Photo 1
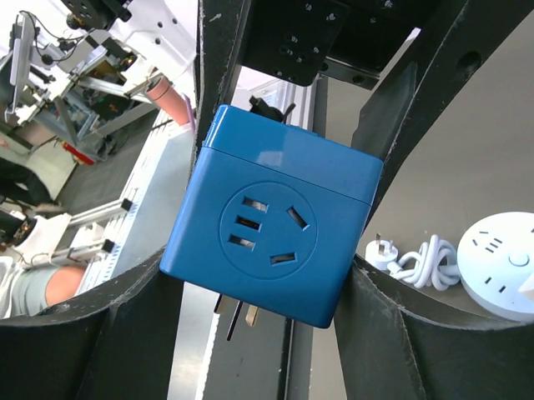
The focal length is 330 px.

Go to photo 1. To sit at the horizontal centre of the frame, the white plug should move left.
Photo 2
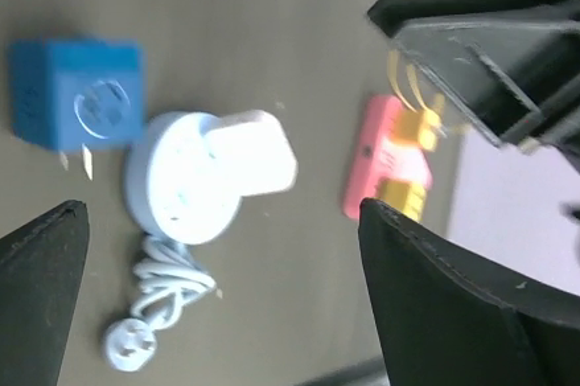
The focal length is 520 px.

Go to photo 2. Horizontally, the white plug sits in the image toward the left.
